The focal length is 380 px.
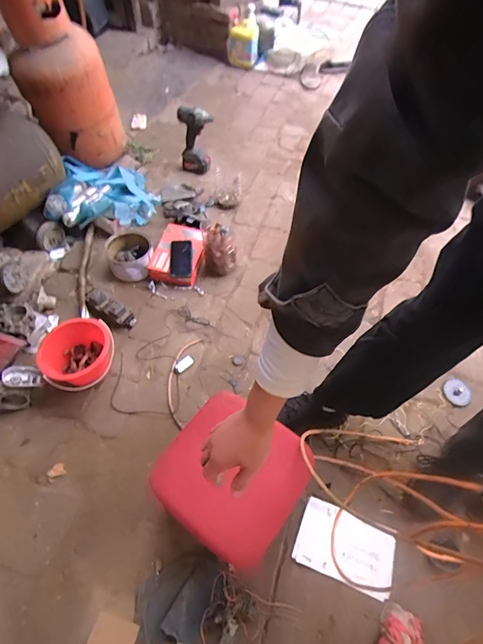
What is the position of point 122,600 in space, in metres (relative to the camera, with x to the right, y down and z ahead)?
(-0.240, 0.563, 0.766)

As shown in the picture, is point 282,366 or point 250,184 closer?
point 282,366

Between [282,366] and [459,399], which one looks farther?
[459,399]

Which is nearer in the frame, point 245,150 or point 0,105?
point 0,105

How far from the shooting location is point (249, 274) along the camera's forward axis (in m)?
1.274

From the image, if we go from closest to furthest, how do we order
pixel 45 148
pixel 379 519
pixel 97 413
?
pixel 379 519 < pixel 97 413 < pixel 45 148

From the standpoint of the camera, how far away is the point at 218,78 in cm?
204.3

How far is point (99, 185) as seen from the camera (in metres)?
1.311

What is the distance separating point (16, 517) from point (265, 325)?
0.780 metres

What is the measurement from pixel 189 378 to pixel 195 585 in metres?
0.463

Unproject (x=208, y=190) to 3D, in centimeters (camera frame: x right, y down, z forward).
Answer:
(-12.9, -51.0, 147.1)

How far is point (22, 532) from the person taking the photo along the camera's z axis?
0.821m

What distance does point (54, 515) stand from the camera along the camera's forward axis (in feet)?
2.776

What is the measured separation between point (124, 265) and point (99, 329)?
0.246 metres

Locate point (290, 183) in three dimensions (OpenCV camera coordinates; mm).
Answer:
(200, -570, 1560)

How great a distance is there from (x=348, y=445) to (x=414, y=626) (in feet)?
1.225

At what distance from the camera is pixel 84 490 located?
0.882 metres

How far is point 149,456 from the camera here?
93.5 cm

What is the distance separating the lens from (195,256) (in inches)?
48.71

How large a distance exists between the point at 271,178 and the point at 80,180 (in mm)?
735

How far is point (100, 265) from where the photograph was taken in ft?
4.058

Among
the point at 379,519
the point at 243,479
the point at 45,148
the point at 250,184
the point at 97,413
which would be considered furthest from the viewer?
the point at 250,184

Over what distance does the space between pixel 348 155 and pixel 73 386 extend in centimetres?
87.5
